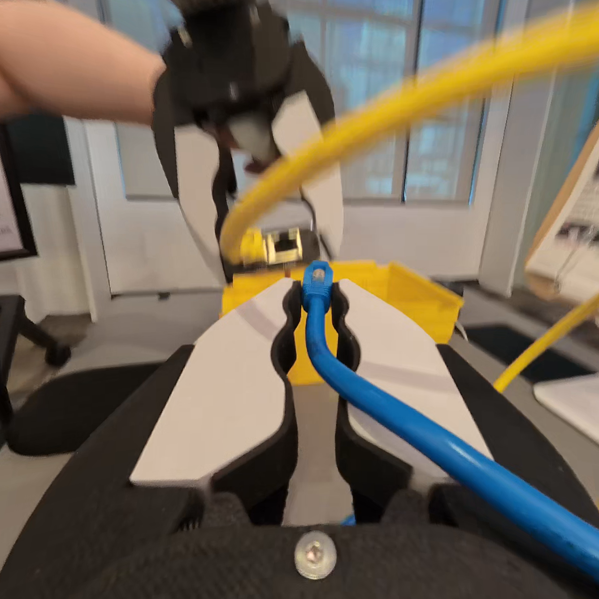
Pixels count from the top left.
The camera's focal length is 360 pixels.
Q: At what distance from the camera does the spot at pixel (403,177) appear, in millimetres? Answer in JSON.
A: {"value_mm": 3177}
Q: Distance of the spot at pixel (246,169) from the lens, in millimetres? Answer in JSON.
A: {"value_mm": 275}
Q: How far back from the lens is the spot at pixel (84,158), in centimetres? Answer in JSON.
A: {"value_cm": 246.6}
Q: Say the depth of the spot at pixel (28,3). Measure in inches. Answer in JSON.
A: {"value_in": 13.2}
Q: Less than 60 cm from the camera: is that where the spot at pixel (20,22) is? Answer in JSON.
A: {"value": true}
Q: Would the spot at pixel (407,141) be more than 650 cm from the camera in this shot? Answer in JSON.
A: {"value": false}
